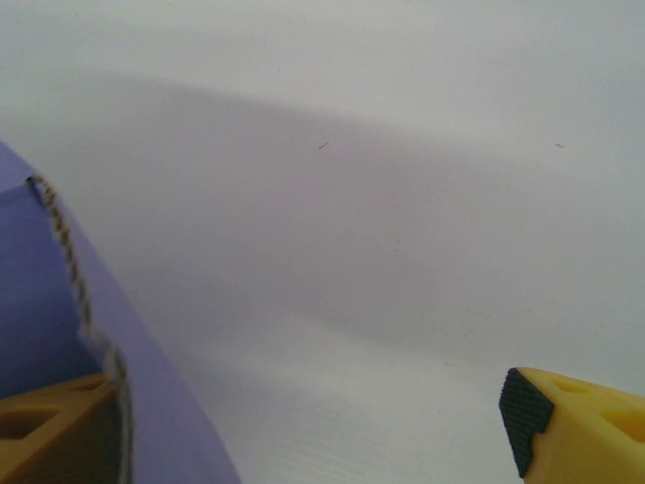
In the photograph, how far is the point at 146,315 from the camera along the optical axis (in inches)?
9.31

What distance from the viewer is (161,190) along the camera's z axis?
26.5 cm

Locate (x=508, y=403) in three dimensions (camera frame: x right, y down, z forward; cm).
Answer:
(4.3, 3.8, 9.2)

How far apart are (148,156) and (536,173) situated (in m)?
0.262

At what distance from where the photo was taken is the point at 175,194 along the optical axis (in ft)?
0.865

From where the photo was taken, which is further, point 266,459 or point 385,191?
point 385,191

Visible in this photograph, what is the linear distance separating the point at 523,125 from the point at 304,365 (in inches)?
8.39

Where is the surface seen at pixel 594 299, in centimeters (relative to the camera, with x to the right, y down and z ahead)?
(15.5, 3.4, 22.4)

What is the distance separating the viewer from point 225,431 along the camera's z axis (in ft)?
0.695

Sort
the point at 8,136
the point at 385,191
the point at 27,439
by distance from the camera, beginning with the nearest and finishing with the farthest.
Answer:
the point at 27,439 → the point at 385,191 → the point at 8,136

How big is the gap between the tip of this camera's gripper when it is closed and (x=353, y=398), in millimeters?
131

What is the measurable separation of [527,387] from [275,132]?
0.233 metres

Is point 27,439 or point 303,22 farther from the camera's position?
point 303,22

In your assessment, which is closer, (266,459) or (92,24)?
(266,459)

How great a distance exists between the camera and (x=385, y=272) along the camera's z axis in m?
0.237

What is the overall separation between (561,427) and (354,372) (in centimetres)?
15.4

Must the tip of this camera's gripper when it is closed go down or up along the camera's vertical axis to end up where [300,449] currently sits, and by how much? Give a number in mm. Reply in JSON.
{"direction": "down", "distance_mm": 74}

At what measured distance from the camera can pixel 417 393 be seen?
0.698ft

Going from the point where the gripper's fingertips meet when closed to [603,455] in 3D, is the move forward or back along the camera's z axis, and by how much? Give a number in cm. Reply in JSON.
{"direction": "back", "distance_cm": 3.2}

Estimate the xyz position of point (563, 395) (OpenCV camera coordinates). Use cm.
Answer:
(4.6, 3.0, 7.5)

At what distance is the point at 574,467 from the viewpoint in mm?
69

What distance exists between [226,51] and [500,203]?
0.759 ft

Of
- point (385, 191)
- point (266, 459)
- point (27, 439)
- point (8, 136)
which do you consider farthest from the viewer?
point (8, 136)

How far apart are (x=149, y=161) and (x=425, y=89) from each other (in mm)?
202

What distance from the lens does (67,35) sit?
1.053 feet

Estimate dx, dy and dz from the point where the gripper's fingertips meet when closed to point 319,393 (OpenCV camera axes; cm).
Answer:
(-0.4, 4.8, 12.2)

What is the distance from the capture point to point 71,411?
70 mm
